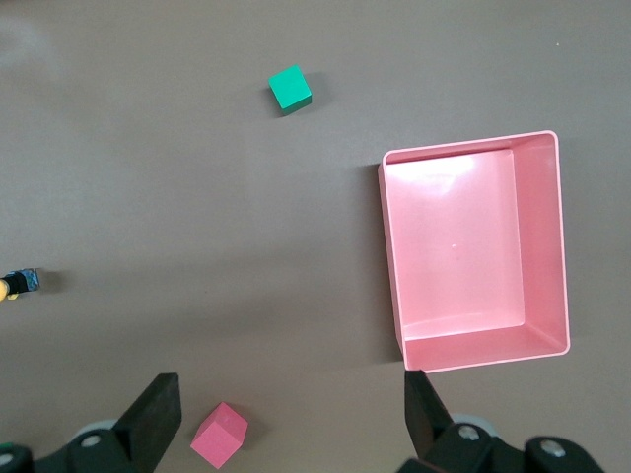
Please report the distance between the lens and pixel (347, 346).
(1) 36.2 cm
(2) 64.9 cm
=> (2) 64.9 cm
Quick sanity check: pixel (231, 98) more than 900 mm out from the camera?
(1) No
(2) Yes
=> (1) No
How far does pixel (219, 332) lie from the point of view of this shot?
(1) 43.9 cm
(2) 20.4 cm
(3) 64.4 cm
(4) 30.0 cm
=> (3) 64.4 cm
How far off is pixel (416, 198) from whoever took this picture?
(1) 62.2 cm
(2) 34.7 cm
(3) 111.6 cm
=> (1) 62.2 cm
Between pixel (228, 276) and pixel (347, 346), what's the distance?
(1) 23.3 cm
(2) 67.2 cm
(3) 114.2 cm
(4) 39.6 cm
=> (1) 23.3 cm
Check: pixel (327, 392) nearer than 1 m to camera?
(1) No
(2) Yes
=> (2) Yes
